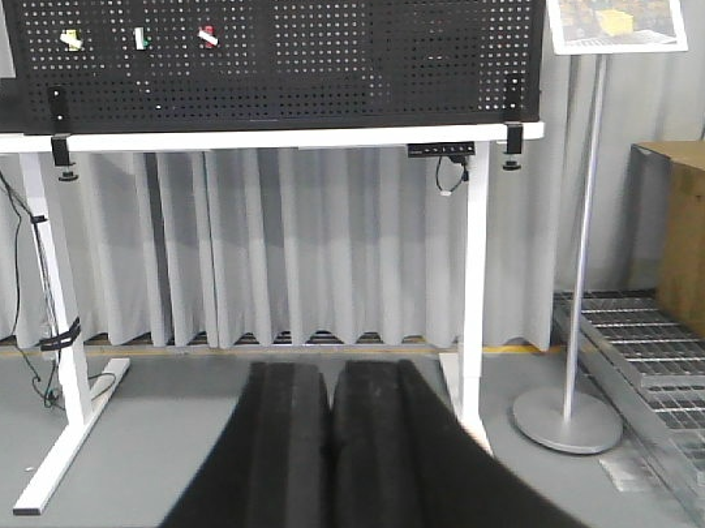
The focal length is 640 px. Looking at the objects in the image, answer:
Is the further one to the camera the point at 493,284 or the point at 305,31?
the point at 493,284

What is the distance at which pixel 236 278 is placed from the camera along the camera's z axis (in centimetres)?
209.4

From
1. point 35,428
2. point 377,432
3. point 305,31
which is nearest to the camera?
point 377,432

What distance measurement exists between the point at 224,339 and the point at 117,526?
30.55 inches

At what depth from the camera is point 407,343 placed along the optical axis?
7.137ft

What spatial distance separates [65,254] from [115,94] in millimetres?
580

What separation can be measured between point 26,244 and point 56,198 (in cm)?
59.5

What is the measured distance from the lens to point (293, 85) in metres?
1.204

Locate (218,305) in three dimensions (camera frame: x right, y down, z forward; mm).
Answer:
(-437, 136, 2091)

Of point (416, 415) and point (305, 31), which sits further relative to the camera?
point (305, 31)

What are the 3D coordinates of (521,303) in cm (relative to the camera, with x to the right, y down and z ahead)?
(55.5, 12.8, 214.2)

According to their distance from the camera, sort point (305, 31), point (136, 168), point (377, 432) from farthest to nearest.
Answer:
point (136, 168) > point (305, 31) > point (377, 432)

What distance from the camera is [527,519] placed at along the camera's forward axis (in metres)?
0.073

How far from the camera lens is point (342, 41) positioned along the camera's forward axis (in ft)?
3.868

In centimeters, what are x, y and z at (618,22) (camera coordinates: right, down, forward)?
(56.6, -51.5, 138.0)

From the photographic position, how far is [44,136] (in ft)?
4.019

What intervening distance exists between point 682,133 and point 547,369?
875mm

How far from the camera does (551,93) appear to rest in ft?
6.170

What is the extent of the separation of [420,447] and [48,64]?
129.6 centimetres

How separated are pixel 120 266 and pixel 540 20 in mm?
1487

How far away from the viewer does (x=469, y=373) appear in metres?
1.699

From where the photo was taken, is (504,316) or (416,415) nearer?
(416,415)

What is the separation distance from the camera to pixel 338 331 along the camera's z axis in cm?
215.2
